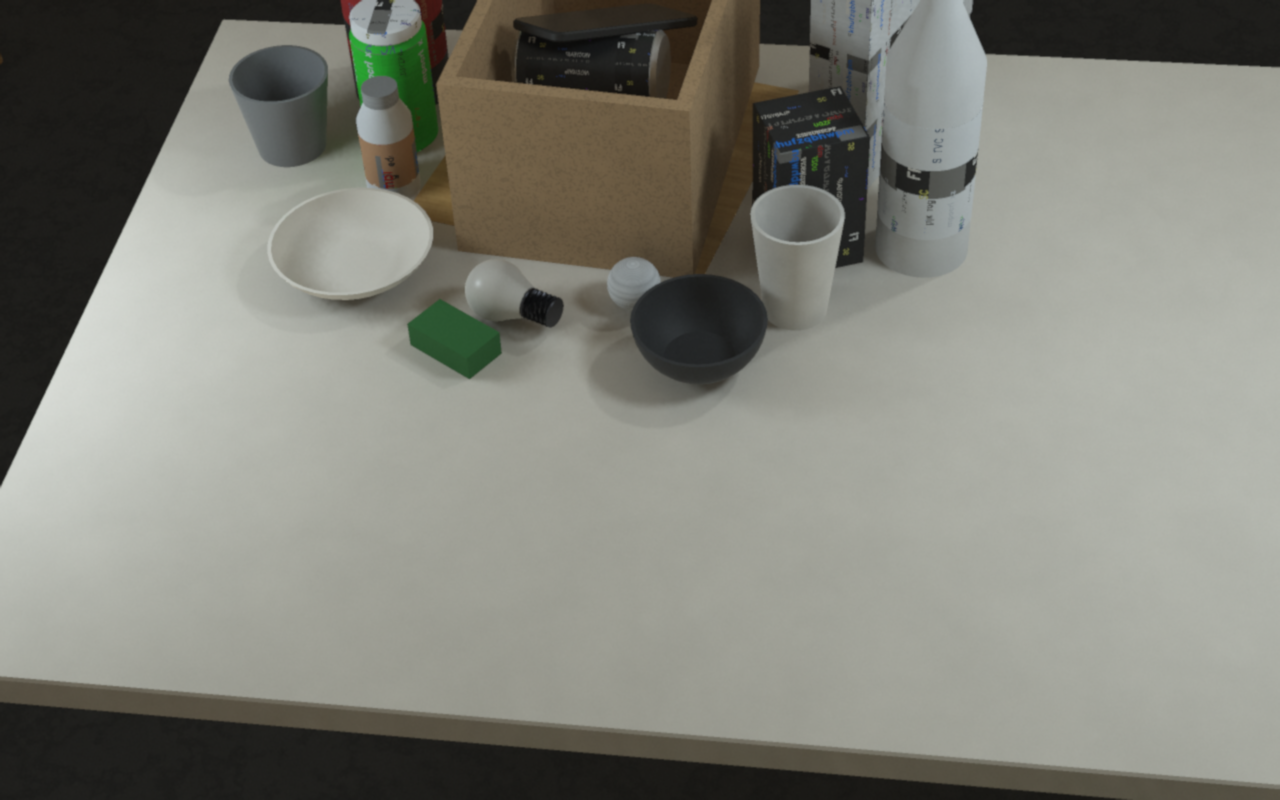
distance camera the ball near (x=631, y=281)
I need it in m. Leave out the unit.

1.60

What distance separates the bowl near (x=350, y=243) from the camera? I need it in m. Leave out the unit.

1.70

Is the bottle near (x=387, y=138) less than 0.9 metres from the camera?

No

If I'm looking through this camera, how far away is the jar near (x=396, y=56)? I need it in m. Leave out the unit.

1.71

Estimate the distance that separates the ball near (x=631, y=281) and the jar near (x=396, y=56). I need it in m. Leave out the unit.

0.30

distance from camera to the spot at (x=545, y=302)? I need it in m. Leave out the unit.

1.59

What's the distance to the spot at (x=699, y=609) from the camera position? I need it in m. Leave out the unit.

1.41

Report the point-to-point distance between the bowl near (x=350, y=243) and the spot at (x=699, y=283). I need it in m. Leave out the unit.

0.31

